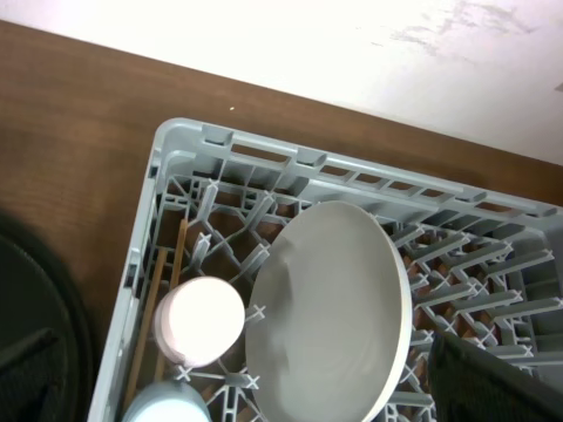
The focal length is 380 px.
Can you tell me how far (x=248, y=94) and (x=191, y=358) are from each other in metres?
0.37

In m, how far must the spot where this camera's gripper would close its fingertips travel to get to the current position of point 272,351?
0.28

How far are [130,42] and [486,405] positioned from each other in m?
0.53

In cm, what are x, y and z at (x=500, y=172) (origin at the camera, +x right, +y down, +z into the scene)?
(33.6, -5.9, 61.9)

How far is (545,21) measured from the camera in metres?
0.45

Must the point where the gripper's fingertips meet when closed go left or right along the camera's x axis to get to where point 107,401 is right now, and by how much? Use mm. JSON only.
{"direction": "left", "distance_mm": 111}

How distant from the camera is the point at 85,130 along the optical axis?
0.43 m

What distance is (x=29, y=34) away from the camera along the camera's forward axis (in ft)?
1.49

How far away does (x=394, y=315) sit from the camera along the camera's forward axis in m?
0.24

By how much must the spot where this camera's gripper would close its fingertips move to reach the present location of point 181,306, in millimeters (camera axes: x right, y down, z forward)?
(-66, 37, 186)

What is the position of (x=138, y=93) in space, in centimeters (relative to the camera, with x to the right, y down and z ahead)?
(-18.2, -15.1, 47.0)

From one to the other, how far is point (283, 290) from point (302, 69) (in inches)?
11.85

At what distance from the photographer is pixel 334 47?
1.571ft

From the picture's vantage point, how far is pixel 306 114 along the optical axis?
1.784ft

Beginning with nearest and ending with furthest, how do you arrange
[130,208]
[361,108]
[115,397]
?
[115,397] < [130,208] < [361,108]

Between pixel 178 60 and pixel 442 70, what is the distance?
1.137 ft

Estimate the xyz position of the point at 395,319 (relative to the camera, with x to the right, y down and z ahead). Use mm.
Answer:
(70, 67, 242)

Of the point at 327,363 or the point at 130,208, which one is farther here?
the point at 130,208

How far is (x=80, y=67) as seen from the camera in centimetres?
45.9

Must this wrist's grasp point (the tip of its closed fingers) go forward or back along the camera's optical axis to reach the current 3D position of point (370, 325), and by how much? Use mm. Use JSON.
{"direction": "forward", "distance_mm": 170}

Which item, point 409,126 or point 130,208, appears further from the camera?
point 409,126

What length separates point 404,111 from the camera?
578 millimetres

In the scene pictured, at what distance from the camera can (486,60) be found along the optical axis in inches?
19.56

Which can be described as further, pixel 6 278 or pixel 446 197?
pixel 446 197

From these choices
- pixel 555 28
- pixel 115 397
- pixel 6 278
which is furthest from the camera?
pixel 555 28

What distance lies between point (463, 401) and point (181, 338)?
227mm

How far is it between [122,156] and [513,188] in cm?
57.0
